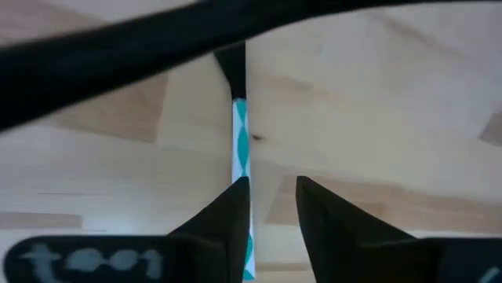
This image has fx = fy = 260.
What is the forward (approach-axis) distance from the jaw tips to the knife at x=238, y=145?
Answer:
0.023 meters.
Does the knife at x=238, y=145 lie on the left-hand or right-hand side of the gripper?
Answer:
Left.
